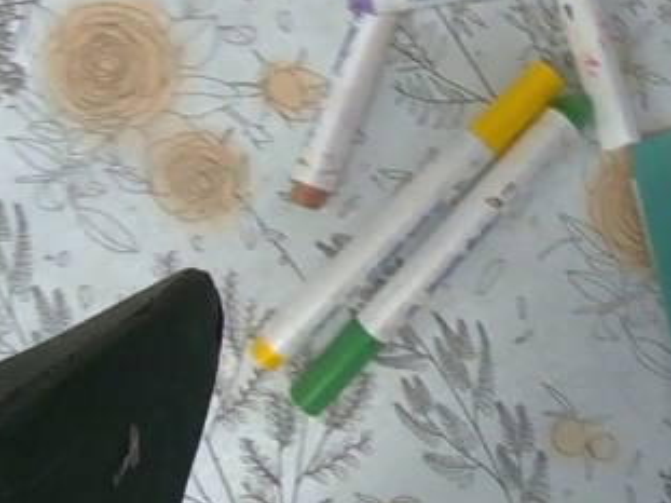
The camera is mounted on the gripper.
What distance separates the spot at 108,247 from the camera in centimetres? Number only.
29.5
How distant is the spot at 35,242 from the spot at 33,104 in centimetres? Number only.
4.1
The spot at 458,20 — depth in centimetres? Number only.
28.0
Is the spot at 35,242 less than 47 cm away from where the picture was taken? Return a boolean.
True
